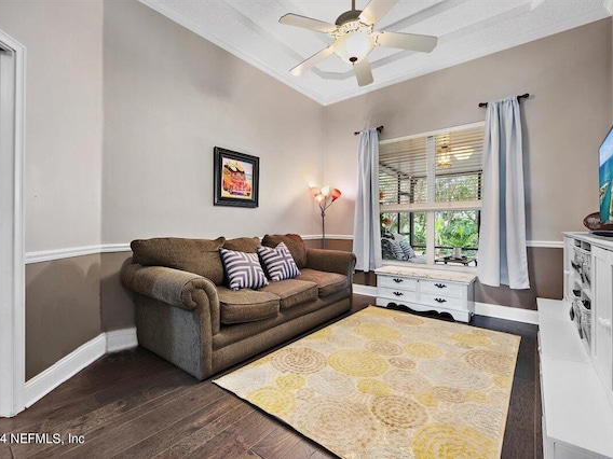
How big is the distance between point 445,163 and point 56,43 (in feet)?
12.6

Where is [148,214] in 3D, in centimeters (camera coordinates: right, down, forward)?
(-142, -13, 265)

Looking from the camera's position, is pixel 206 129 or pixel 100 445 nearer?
pixel 100 445

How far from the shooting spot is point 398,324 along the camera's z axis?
2978 mm

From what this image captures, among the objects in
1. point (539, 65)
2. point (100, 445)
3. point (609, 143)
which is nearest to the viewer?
point (100, 445)

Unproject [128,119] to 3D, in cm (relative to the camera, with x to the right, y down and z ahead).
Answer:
(-150, -94, 250)

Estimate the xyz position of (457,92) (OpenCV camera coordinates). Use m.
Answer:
(1.84, -1.68, 3.54)

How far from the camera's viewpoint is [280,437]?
56.9 inches

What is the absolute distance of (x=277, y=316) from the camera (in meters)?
2.43

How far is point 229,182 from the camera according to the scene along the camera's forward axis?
130 inches

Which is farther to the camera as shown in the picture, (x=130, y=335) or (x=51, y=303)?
(x=130, y=335)

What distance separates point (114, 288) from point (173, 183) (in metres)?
1.04

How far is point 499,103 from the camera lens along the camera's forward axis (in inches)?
126

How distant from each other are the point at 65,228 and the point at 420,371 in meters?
2.66

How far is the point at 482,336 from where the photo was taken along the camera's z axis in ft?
8.74

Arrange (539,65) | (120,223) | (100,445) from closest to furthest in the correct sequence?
(100,445) → (120,223) → (539,65)

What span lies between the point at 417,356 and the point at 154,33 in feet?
11.8

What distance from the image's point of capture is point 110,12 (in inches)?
93.3

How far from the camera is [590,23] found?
2776 mm

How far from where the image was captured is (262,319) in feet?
7.46

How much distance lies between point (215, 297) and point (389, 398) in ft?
4.14

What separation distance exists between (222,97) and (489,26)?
2.88 meters
